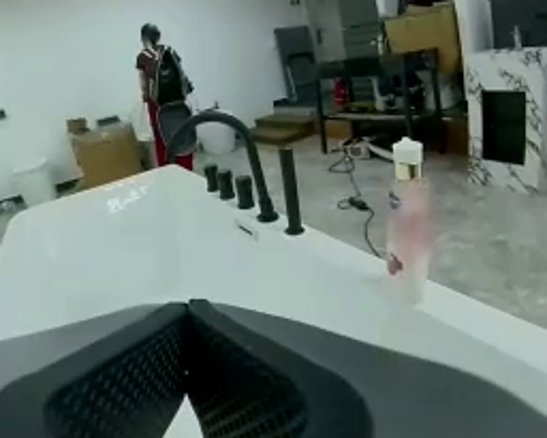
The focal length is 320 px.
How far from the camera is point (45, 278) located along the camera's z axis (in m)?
1.020

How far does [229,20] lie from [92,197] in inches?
140.40

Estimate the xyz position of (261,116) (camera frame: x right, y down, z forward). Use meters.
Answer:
(-0.130, -1.410, 4.352)

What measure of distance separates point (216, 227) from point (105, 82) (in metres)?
3.116

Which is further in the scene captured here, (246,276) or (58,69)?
(58,69)

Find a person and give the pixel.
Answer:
[159, 92]

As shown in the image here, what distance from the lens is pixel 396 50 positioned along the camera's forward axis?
2.491 m

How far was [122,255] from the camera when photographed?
1223mm

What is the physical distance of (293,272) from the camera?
71.5 centimetres

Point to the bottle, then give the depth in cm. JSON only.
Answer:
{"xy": [407, 216], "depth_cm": 44.2}

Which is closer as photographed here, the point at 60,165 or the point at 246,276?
the point at 246,276

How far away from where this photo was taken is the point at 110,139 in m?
2.650

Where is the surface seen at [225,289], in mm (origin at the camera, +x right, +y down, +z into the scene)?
(-146, 226, 1034)

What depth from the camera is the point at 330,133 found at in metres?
3.457

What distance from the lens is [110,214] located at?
1.187 m

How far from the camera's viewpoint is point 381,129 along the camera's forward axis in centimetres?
298.7

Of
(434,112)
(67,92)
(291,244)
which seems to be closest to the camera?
(291,244)

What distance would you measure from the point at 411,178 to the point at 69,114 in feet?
12.043

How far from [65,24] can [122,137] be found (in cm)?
161.4
